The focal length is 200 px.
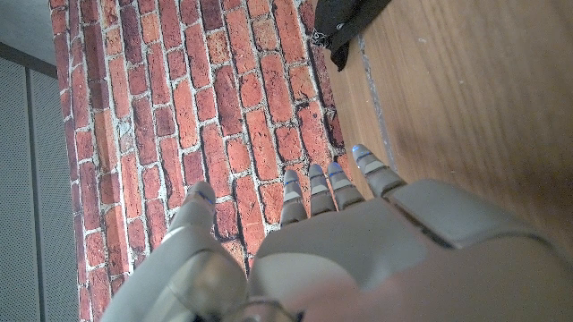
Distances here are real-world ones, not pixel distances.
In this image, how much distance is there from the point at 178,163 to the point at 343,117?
45.5 cm

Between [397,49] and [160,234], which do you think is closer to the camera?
[397,49]

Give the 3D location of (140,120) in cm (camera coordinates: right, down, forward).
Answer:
(-42.9, -12.7, 60.2)

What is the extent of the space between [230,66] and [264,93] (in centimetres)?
12.7

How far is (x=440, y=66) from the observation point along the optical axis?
0.402 feet

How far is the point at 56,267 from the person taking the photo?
1050 mm

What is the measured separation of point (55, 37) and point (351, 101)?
0.999 meters

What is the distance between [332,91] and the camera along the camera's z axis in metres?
0.501

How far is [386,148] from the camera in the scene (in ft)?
0.777

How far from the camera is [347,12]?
19.9 centimetres

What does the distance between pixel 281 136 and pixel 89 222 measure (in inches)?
23.88

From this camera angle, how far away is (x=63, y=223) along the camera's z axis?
3.662ft

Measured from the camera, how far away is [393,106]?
195mm

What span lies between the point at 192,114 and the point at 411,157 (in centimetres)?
55.6

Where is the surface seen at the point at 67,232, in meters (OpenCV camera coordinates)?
(-1.212, 0.344, 1.125)

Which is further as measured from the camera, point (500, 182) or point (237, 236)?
point (237, 236)

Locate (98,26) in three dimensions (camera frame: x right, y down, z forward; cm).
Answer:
(-60.9, -42.7, 66.2)

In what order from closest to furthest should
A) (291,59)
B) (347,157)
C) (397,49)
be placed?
1. (397,49)
2. (347,157)
3. (291,59)

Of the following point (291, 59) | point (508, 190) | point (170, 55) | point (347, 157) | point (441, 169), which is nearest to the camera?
point (508, 190)

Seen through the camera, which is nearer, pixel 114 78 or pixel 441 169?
pixel 441 169

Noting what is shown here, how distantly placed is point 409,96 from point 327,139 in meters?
0.341

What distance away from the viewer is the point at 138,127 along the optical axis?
0.601m

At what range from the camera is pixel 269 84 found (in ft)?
1.769
